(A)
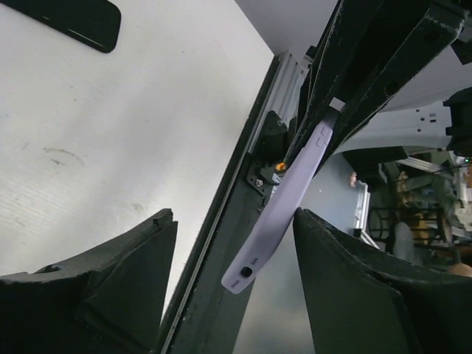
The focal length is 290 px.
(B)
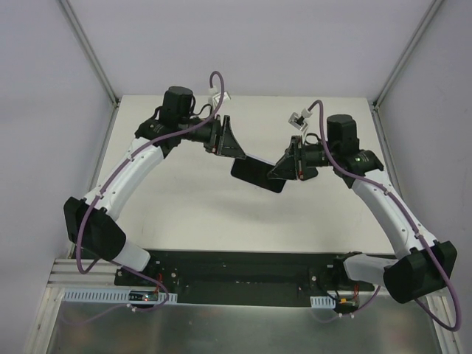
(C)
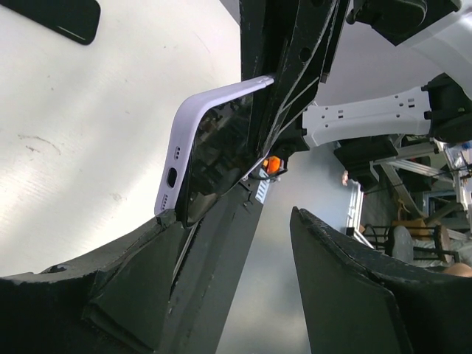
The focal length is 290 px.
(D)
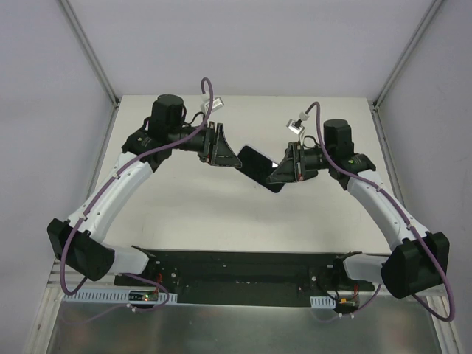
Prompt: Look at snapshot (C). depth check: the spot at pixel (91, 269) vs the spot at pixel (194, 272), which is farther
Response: spot at pixel (194, 272)

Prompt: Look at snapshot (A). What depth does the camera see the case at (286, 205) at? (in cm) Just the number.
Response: 14.2

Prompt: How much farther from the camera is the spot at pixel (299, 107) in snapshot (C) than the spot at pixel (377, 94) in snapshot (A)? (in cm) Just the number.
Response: 6.3

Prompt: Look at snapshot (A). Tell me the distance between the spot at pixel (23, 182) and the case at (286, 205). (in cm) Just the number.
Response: 31.5

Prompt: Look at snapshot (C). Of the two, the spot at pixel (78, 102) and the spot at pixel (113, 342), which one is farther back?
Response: spot at pixel (78, 102)

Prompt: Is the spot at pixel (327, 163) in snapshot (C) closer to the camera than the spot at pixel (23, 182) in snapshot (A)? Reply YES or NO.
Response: NO

